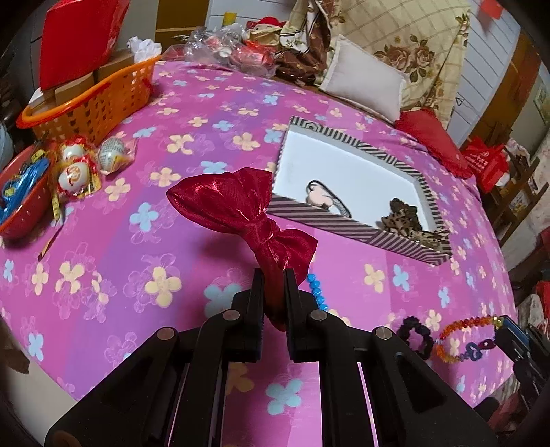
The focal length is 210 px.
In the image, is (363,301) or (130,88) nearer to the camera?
(363,301)

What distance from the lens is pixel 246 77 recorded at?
1.913 feet

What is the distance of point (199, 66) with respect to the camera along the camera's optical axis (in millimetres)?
555

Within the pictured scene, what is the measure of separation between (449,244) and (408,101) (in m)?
0.954

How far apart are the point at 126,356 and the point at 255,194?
19.0cm

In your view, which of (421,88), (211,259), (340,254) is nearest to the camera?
(211,259)

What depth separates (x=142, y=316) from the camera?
16.2cm

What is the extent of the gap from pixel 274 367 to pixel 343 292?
4.60 inches

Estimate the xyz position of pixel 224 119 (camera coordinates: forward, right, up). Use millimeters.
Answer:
(382, -96, 213)

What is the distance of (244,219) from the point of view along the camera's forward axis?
4.76 inches

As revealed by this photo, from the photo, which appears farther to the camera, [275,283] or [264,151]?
[264,151]

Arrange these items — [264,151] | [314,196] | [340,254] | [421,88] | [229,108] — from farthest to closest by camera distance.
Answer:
[421,88] → [229,108] → [264,151] → [314,196] → [340,254]

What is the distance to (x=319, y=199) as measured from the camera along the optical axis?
28.2 centimetres

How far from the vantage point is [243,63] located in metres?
0.650

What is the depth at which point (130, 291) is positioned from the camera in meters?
0.172

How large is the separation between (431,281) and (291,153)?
330mm

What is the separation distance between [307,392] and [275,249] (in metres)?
0.155

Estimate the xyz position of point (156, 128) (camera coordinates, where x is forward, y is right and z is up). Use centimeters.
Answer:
(32.1, -21.4, 17.8)

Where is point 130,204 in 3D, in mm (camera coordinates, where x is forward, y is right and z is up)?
(227, -180, 27)

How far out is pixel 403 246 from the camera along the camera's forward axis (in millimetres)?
264

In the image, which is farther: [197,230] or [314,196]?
[314,196]

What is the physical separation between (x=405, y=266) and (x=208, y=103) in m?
0.506

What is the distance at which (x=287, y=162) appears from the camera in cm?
33.5
